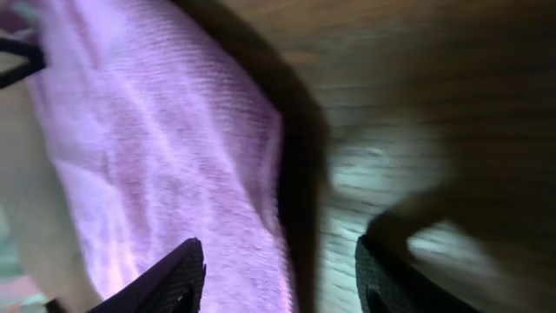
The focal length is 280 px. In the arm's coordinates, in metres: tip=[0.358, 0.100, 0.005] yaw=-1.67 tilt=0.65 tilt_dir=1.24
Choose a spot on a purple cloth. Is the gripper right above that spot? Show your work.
Purple cloth: pixel (159, 118)
Where the gripper would land: (306, 232)
Gap right in the picture ~ -0.083 m
Gap up in the picture ~ 0.038 m
Picture right, in the arm's axes = (cos(yaw), sin(yaw)) = (cos(-1.67), sin(-1.67)) = (-0.099, -0.995)
Picture up, in the arm's axes = (-sin(yaw), cos(yaw)) = (0.995, -0.099)
Move = gap right * picture right + gap up * picture up = -0.083 * (-0.099, -0.995) + 0.038 * (0.995, -0.099) = (0.046, 0.079) m
New position = tip + move = (0.358, 0.100) + (0.046, 0.079) = (0.404, 0.179) m
Distance to move = sqrt(0.046**2 + 0.079**2) = 0.091 m
Lined up (within 0.02 m)? 0.091 >= 0.02, so no
